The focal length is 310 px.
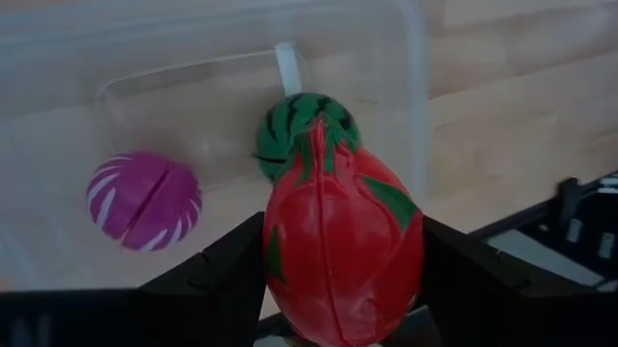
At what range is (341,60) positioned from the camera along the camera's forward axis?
8.44 inches

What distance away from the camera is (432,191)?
11.36 inches

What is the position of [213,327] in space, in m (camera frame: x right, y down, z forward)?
(-0.019, 0.029, 0.060)

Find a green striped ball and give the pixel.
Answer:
[301,127]

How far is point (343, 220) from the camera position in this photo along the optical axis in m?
0.075

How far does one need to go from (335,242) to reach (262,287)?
33 mm

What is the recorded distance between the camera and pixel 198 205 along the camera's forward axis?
0.175 meters

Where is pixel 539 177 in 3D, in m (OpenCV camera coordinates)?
(0.249, 0.001, 0.338)

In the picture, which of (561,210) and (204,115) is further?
(561,210)

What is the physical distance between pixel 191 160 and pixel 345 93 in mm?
116

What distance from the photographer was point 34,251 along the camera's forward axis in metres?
0.190

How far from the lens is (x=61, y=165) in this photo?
0.179 meters

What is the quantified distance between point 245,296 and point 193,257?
0.017 meters

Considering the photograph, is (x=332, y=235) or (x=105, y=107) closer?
(x=332, y=235)

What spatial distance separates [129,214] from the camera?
6.02 inches

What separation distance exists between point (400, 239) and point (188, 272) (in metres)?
0.050

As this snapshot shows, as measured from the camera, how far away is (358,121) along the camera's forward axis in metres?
0.237

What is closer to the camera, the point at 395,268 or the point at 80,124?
the point at 395,268
